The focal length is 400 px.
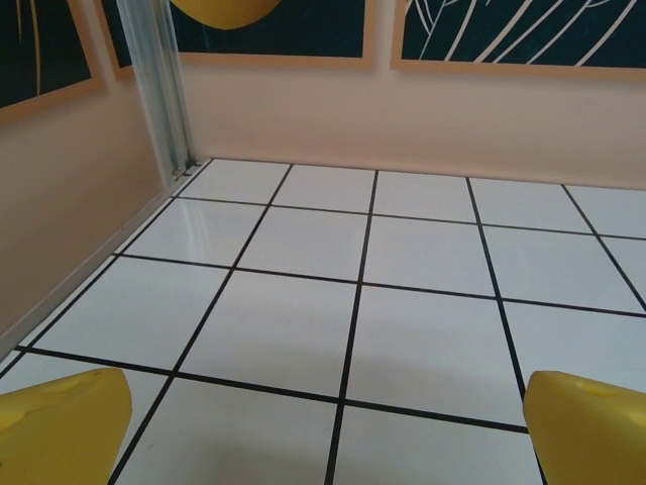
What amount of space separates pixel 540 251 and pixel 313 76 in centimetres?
29.9

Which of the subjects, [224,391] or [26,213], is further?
[26,213]

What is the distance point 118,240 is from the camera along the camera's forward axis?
34.6cm

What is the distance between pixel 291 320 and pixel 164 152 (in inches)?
13.17

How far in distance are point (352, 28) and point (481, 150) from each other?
197 mm

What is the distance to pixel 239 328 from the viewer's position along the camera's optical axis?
0.262 metres

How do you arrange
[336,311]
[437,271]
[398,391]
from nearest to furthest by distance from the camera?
[398,391], [336,311], [437,271]

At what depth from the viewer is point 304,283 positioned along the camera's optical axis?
299mm

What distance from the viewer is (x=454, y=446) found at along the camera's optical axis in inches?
7.76

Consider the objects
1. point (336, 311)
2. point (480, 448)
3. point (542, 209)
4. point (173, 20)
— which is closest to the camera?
point (480, 448)

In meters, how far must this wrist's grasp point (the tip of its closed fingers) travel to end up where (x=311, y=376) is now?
0.144

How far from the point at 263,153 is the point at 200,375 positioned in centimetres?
34.3

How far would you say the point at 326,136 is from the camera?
487mm

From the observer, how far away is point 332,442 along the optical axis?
0.654 feet

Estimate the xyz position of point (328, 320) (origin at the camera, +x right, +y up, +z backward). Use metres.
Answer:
(0.005, -0.051, -0.268)

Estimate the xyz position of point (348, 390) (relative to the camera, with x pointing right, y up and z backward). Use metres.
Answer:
(0.016, -0.082, -0.224)

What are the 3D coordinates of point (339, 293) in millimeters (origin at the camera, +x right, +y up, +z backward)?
(13, -35, -289)

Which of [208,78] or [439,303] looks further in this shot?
[208,78]

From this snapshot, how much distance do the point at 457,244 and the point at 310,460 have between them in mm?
217

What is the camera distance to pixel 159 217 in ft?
1.238

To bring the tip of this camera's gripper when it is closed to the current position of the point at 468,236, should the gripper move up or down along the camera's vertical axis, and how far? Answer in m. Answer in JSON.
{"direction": "up", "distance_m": 0.041}

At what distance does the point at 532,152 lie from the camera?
0.450 metres

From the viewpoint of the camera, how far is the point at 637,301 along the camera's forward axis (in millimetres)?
281

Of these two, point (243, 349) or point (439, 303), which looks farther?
point (439, 303)

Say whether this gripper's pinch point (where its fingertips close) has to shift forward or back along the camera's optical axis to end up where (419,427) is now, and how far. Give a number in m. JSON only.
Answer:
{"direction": "forward", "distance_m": 0.111}

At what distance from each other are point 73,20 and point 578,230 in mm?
493

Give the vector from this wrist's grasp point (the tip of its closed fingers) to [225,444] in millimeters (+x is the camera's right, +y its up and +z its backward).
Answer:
(-49, -65, -105)
